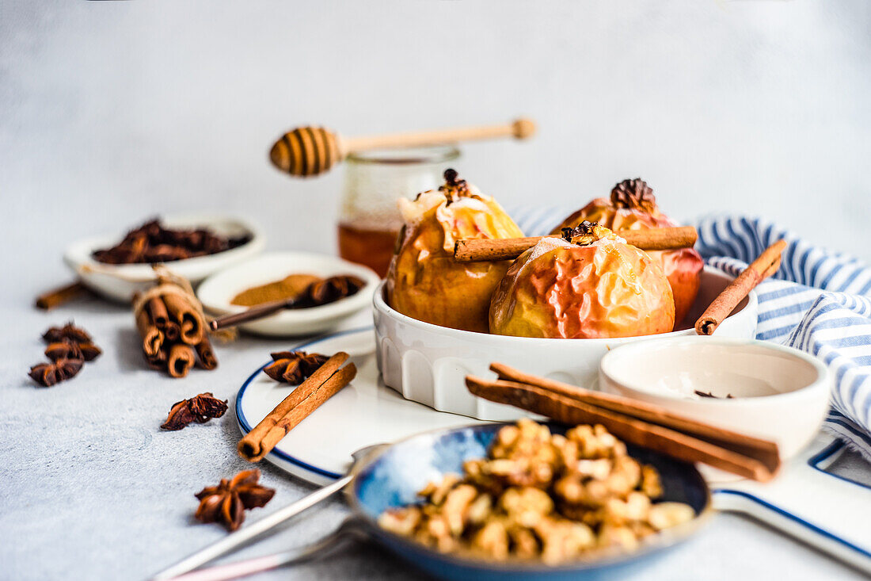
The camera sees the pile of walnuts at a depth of thirty-six centimetres.
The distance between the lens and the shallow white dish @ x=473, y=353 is forty-five centimetres.
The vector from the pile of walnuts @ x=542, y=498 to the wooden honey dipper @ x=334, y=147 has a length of thirty-five centimetres.
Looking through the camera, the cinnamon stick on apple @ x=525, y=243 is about forty-eight centimetres away.
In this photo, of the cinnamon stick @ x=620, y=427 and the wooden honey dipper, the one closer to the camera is the cinnamon stick.
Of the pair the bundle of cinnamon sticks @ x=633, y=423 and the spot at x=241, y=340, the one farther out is the spot at x=241, y=340.
